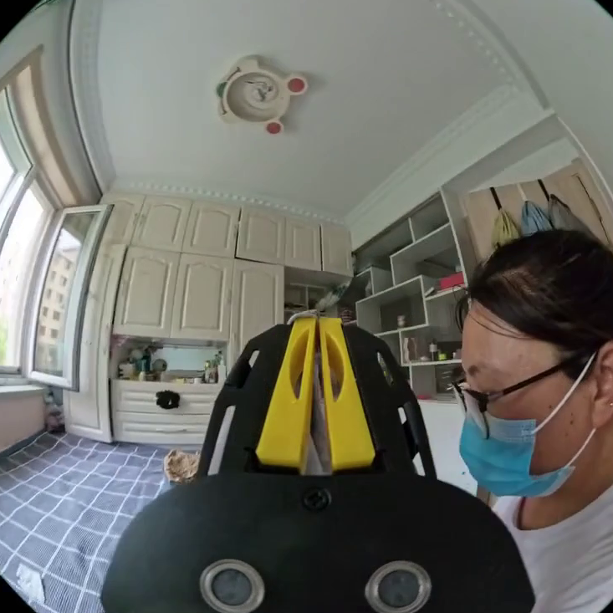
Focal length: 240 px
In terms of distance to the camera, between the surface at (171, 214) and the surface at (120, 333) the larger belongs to the surface at (171, 214).
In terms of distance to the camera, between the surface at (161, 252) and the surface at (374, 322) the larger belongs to the surface at (374, 322).
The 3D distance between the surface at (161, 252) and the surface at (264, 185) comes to 6 ft.
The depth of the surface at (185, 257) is 10 ft.
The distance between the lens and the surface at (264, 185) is 11 ft.
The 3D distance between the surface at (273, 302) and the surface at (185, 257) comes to 5 ft.
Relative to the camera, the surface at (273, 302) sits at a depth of 11 ft.
